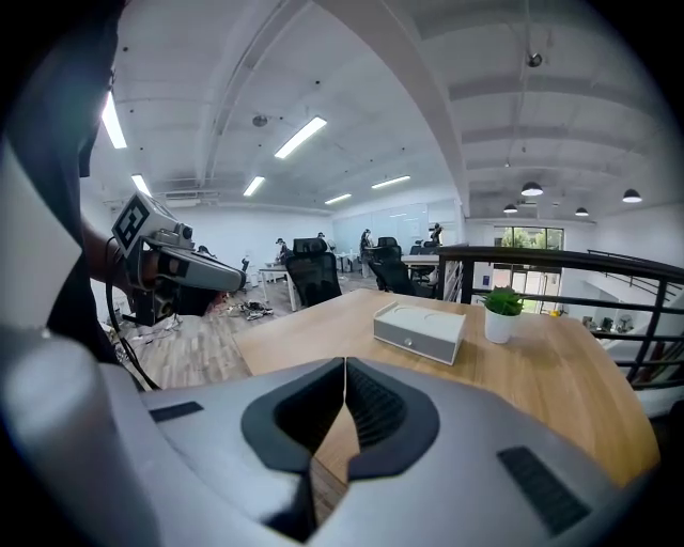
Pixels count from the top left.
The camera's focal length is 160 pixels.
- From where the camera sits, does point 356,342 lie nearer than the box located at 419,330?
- Nope.
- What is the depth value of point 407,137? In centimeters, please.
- From where the picture was taken, point 407,137 is about 290.3 centimeters away.
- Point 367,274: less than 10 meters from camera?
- Yep.
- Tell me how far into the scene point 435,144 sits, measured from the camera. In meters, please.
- Point 435,144 appears at a camera distance of 3.000 meters.
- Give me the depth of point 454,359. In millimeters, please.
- Point 454,359 lies at roughly 342 millimeters from the camera.
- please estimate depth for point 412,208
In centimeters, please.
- Relative to the camera, point 412,208 sits at a depth of 478.9 centimeters.
